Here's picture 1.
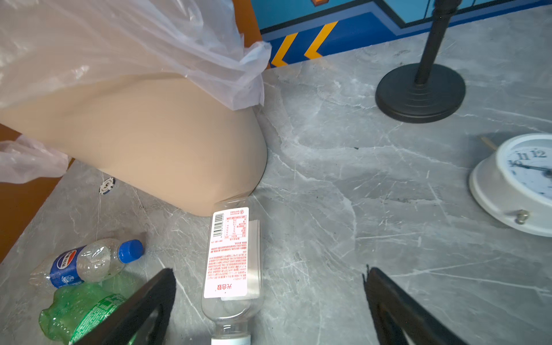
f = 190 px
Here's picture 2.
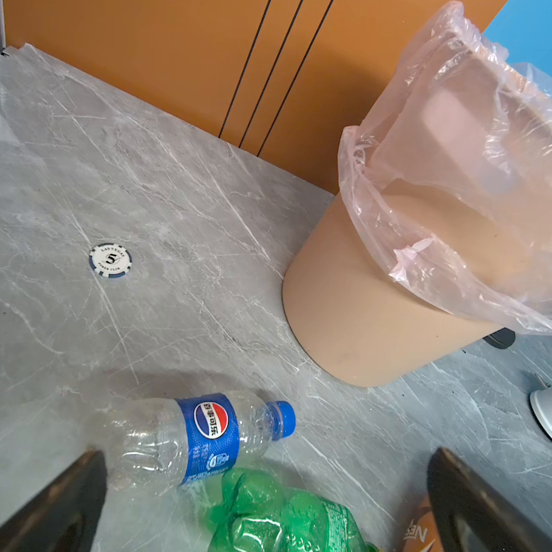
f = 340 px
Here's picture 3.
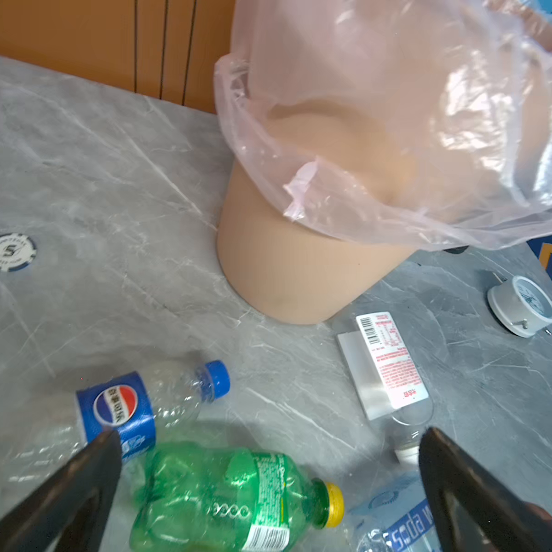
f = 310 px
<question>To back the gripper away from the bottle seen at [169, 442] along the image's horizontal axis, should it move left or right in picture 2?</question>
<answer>right</answer>
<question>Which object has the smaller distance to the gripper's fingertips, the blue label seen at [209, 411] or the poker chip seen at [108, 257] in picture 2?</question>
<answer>blue label</answer>
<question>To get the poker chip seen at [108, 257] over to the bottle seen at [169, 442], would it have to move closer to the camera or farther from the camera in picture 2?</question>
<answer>closer</answer>
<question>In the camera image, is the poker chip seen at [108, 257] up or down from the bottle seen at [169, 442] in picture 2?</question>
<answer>up</answer>
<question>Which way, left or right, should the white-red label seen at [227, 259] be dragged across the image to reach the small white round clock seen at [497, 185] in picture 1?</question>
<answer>right</answer>
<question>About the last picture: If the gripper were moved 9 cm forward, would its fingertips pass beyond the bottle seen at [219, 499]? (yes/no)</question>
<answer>yes</answer>
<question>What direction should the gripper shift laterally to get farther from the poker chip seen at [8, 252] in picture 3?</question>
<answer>right</answer>
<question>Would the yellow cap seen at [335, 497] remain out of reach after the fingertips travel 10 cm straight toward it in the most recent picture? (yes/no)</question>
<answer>yes</answer>
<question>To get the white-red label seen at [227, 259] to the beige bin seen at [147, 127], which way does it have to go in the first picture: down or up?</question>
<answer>up</answer>
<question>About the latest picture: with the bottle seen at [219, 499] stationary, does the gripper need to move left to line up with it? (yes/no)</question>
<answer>yes</answer>
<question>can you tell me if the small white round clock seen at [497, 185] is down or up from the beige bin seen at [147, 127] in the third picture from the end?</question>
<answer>down</answer>
